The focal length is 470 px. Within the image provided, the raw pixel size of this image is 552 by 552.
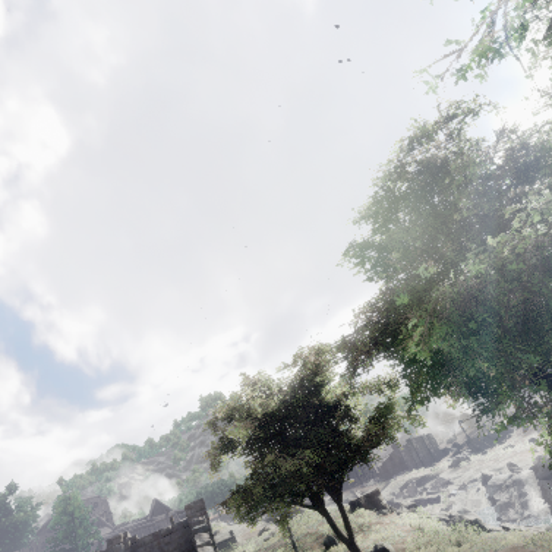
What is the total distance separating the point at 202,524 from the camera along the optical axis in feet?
85.1

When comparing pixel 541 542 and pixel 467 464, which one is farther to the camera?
pixel 467 464

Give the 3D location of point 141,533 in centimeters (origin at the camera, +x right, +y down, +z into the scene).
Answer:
(-1892, 3654, 6503)

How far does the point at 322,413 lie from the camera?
20.1 metres

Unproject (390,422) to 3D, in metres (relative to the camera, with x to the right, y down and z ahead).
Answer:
(4.63, 6.04, 18.91)

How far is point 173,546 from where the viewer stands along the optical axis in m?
29.0

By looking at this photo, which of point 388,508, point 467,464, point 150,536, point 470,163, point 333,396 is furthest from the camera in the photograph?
point 467,464

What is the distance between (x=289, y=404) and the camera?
20.8 metres

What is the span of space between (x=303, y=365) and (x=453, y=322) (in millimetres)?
15444

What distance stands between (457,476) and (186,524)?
5072cm

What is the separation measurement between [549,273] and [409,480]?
83757 mm

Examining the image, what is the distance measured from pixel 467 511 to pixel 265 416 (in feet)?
99.2

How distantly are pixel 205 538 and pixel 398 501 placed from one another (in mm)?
54874

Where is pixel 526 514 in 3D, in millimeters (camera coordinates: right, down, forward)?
(23867, 22979, 44331)

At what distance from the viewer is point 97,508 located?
254 ft

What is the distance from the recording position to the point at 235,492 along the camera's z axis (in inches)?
799

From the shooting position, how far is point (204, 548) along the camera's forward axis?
79.1 ft

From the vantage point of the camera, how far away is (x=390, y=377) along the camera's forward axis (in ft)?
68.2

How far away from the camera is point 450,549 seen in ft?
54.6

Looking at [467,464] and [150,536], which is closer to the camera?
[150,536]

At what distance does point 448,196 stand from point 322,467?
41.2ft

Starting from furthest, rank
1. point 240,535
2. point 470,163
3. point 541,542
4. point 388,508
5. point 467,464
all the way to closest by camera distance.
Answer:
point 467,464 > point 240,535 > point 388,508 > point 541,542 > point 470,163

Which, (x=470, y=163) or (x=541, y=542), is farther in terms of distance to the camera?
(x=541, y=542)
